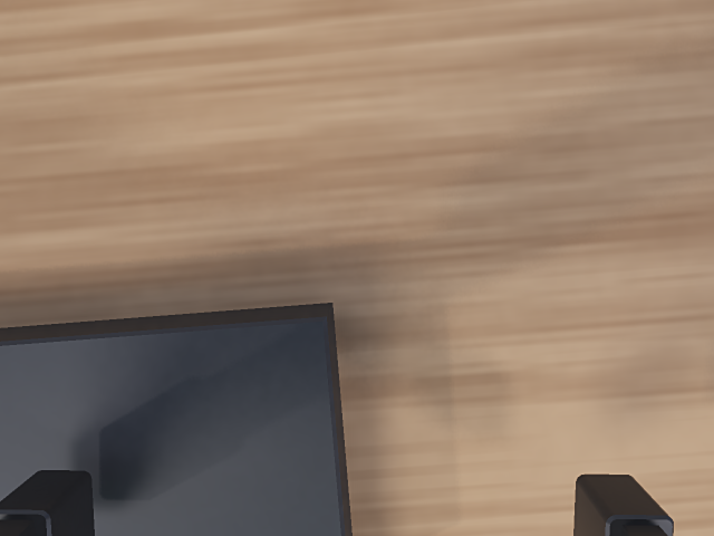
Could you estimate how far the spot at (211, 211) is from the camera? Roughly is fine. about 14 cm
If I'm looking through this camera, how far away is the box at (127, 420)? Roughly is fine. about 12 cm
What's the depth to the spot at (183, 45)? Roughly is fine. about 14 cm
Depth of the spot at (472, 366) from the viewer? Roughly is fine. about 14 cm
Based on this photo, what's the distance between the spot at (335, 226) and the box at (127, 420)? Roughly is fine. about 6 cm
